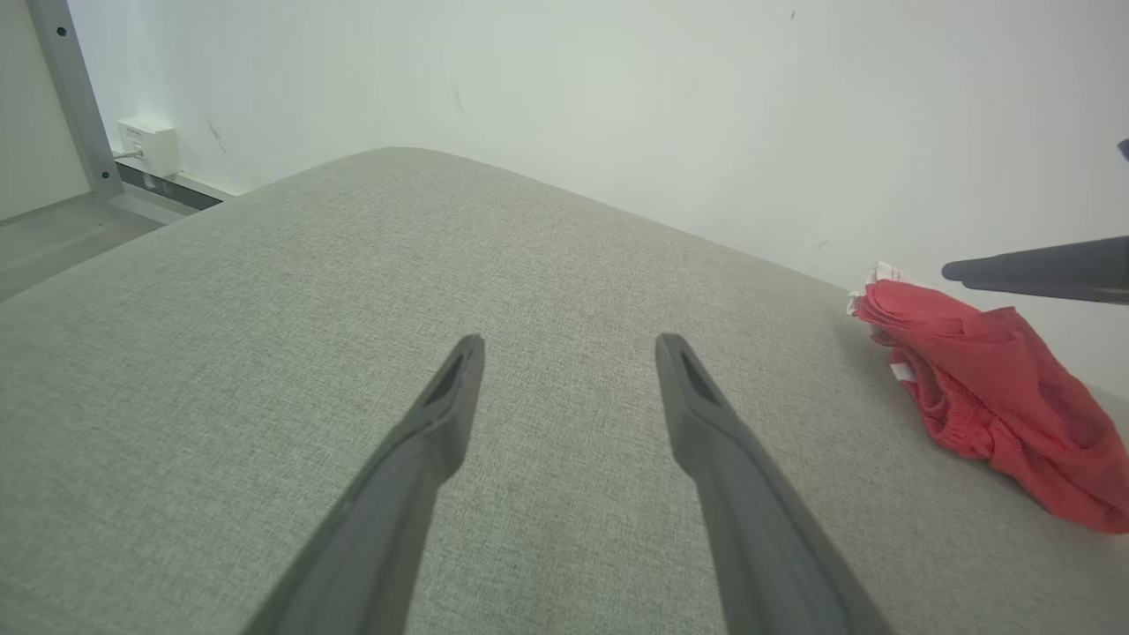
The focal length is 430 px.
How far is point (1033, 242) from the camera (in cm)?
55.0
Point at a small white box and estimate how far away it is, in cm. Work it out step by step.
Pixel: (146, 135)
Edges: (144, 116), (153, 175)
Apparent span = sqrt((153 - 144)^2 + (175 - 116)^2) = 60 px
True span ≈ 10.5 cm
Depth = focal length * true span / apparent span = 430 * 10.5 / 60 = 75.2 cm
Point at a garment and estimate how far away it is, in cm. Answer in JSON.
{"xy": [1009, 411], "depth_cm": 24.1}
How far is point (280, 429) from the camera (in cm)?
18.7
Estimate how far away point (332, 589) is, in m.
0.054
